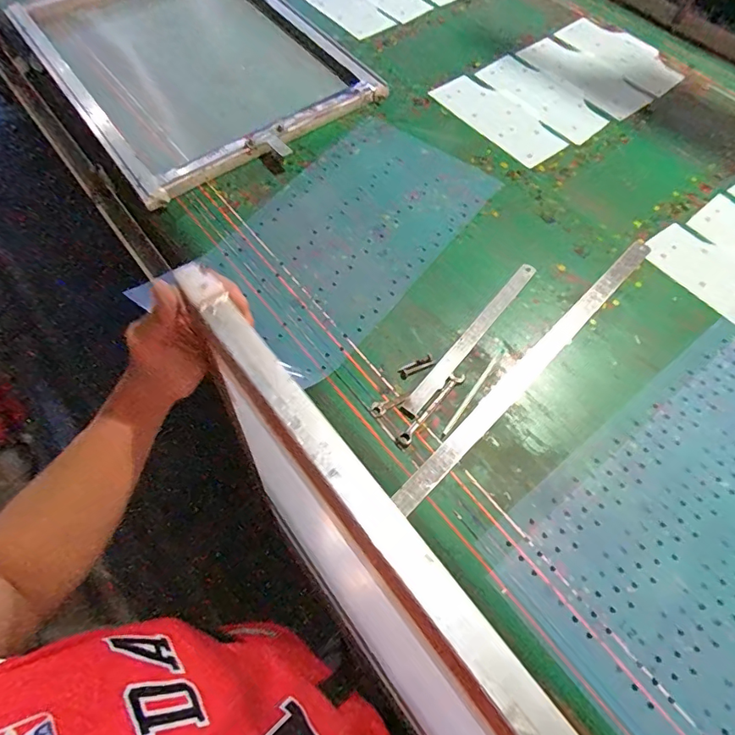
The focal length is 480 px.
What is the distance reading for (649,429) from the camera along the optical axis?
668mm

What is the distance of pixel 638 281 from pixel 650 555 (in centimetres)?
42.2

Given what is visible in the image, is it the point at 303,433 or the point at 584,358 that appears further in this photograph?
the point at 584,358

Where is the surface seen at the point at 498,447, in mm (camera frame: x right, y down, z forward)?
(179, 110, 660)

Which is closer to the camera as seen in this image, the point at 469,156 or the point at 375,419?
the point at 375,419

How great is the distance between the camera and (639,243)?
81.3 centimetres

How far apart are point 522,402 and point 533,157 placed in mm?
508

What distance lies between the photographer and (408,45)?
1059 millimetres

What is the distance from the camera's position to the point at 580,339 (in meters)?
0.73

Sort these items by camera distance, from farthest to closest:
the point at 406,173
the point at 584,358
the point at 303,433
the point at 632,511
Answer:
the point at 406,173 > the point at 584,358 > the point at 632,511 > the point at 303,433

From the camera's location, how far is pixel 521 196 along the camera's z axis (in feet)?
2.83

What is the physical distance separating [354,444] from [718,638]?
48.0cm

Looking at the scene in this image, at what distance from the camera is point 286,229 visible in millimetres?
830

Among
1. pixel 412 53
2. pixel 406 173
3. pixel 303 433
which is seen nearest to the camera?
pixel 303 433

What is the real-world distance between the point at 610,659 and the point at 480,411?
12.64 inches

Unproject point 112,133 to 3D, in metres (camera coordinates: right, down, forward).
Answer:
(-0.564, -0.517, 1.063)

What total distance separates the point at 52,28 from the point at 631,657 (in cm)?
149.9

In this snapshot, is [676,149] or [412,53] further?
[412,53]

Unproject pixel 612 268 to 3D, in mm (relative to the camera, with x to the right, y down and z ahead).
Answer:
(400, -161, 786)

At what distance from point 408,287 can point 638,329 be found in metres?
0.36

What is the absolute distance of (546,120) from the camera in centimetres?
95.0

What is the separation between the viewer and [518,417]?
26.72 inches

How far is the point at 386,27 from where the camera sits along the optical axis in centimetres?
109.2
